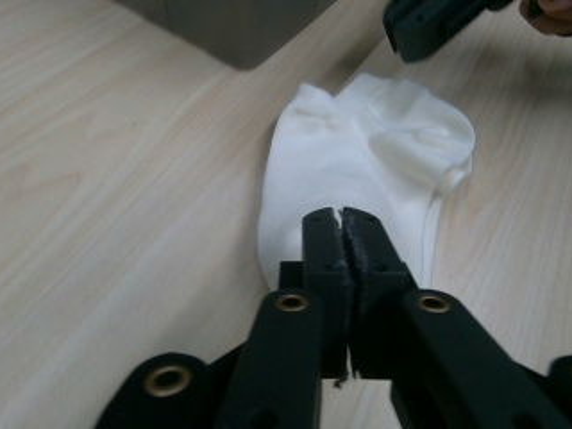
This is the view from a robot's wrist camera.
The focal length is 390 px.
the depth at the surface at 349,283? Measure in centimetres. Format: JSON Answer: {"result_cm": 7}
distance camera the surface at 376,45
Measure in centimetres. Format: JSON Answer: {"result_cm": 26}
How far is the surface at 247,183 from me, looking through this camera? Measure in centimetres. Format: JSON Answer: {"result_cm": 19}
